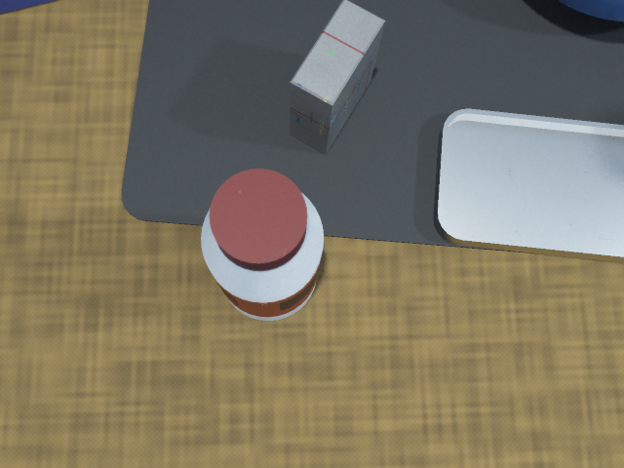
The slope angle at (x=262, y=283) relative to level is 67 degrees.
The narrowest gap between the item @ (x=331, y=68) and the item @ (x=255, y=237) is 0.039 m.
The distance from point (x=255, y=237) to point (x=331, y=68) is 0.092 m.
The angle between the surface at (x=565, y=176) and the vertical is 90 degrees.
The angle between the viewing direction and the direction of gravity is 13 degrees.
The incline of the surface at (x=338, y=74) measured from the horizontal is 0 degrees.
